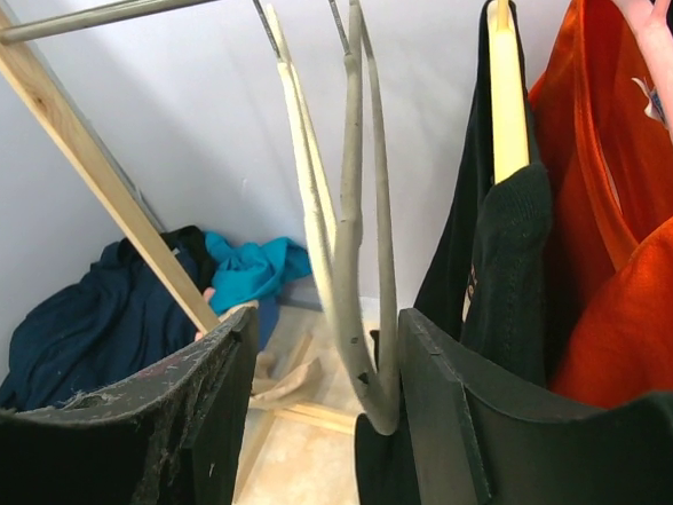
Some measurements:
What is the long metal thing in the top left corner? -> A metal rod
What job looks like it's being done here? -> Handling clothes hangers on a rack
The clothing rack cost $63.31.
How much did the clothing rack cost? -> $63.31
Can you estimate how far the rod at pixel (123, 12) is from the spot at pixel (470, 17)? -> approx. 307 millimetres
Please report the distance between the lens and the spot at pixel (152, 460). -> approx. 62 millimetres
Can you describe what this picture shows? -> A black gripper is in front of a clothes rack with hangers and hanging garments, with more clothes piled near a pale wall behind it.
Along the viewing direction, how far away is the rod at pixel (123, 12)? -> approx. 262 millimetres
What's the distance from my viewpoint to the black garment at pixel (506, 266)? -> approx. 142 millimetres
